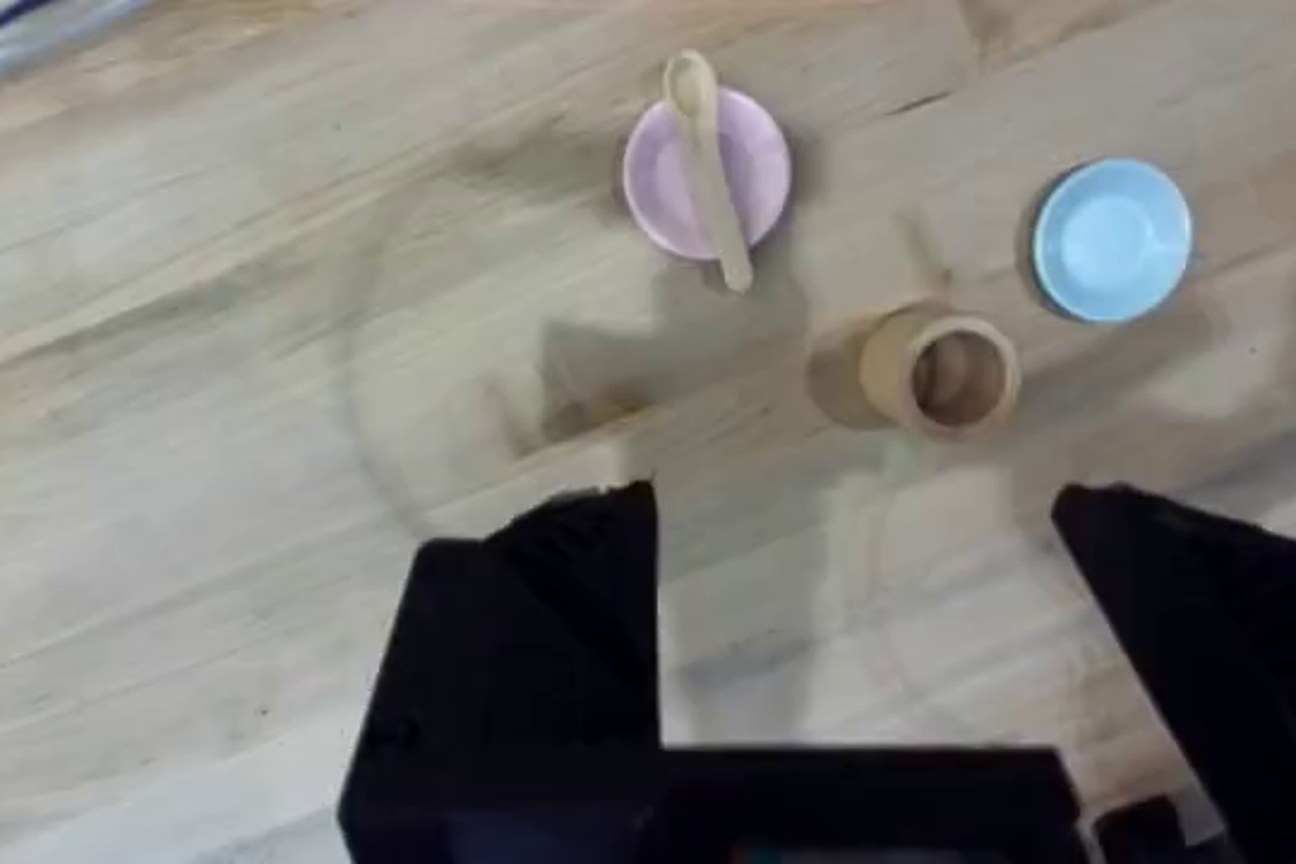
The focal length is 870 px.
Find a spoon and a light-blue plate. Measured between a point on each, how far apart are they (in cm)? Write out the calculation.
Spoon: at (692, 87), depth ≈ 40.1 cm
Light-blue plate: at (1112, 243), depth ≈ 43.6 cm
Offset in the image plane ≈ 22.0 cm
Depth offset = 43.6 − 40.1 = 3.5 cm
Straight-line distance = √(offset in the image plane² + depth offset²) = √(22.0² + 3.5²) = 22.3 cm
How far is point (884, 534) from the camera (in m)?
0.461
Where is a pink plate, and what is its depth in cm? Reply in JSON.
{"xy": [754, 152], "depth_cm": 41.4}
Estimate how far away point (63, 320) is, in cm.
41.5
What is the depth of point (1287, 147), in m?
0.437
